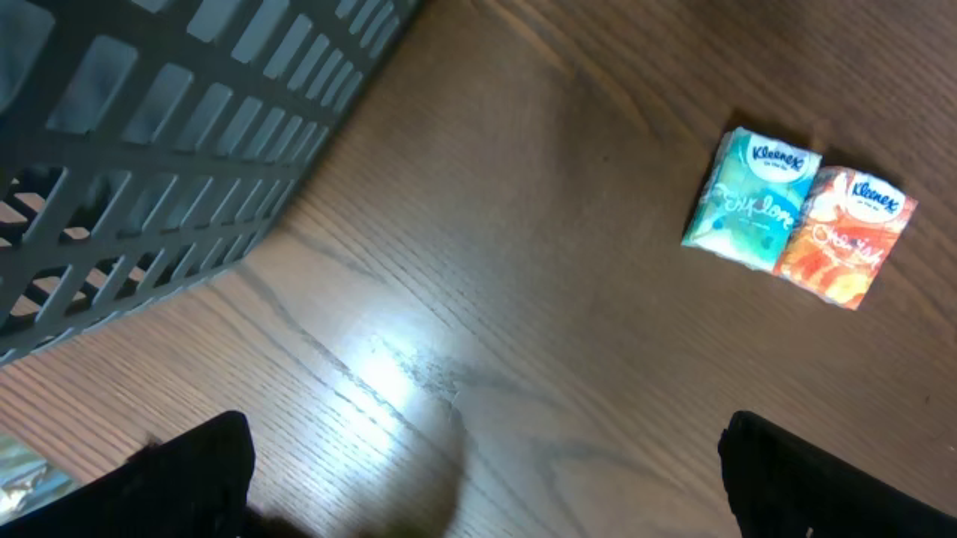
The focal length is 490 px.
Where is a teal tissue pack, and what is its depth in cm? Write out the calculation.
Location: (745, 218)
Opposite edges: (731, 259), (773, 139)
Size in pixels = √((773 − 731)² + (259 − 139)²) = 127 px
Actual size ≈ 7.3 cm
Distance = focal length × actual size ÷ size in pixels = 490 × 7.3 ÷ 127 = 28.2 cm
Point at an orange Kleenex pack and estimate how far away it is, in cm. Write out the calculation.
Location: (859, 211)
Opposite edges: (811, 290), (874, 176)
Size in pixels = √((874 − 811)² + (290 − 176)²) = 130 px
Actual size ≈ 7.3 cm
Distance = focal length × actual size ÷ size in pixels = 490 × 7.3 ÷ 130 = 27.5 cm
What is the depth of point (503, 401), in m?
0.336
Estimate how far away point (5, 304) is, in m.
0.138
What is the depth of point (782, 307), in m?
0.318
